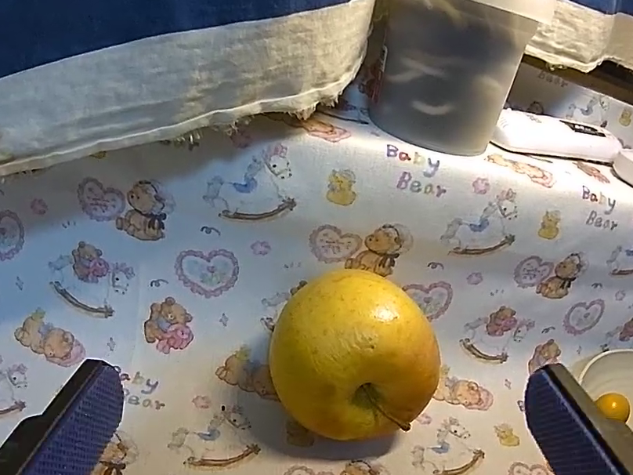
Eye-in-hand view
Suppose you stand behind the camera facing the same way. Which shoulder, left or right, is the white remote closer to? right
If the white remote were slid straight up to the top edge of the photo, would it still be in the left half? no
